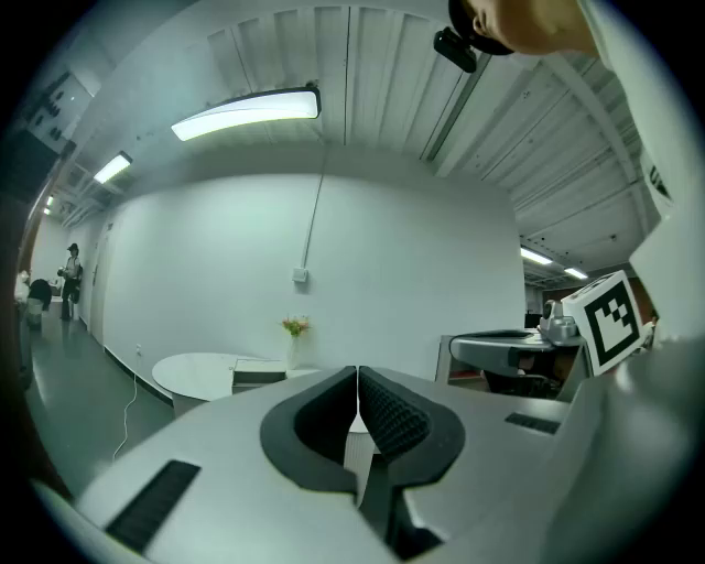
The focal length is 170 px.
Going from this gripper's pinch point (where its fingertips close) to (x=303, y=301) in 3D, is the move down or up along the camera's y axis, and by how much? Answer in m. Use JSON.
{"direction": "down", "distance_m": 0.060}

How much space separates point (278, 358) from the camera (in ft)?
3.198

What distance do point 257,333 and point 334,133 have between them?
168.8cm

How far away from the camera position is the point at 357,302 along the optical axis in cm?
105.9

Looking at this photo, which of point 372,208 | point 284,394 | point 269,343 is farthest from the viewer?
point 372,208

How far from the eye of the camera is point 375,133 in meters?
1.104

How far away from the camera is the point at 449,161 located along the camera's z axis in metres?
1.065

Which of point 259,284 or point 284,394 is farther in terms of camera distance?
point 259,284

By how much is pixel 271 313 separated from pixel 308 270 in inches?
14.82

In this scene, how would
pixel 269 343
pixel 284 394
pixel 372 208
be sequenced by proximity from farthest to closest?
pixel 372 208
pixel 269 343
pixel 284 394

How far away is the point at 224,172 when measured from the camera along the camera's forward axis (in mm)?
1152

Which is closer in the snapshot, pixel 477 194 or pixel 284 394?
pixel 284 394

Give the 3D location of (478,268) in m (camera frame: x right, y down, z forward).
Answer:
(0.992, -0.124, 1.159)

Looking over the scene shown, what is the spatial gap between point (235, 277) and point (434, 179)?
1797 millimetres

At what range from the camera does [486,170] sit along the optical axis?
1.200 meters

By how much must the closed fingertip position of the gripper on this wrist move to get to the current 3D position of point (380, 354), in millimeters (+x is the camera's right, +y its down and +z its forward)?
(156, 402, 909)

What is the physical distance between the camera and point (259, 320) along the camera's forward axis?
1.002m

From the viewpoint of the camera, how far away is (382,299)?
107.2 centimetres

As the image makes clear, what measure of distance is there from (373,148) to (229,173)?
4.398 ft

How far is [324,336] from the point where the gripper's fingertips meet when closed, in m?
0.969

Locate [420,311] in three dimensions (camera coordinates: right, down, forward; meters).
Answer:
(0.440, 0.187, 1.077)

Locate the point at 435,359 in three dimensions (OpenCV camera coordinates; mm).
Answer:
(559, 529, 1034)

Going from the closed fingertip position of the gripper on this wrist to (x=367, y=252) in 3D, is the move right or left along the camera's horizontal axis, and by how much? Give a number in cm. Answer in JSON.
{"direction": "right", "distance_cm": 7.4}

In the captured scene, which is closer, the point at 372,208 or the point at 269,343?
the point at 269,343

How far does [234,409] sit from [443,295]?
1.252 m

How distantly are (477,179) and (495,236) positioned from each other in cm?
65.4

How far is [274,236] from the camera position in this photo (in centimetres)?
108.7
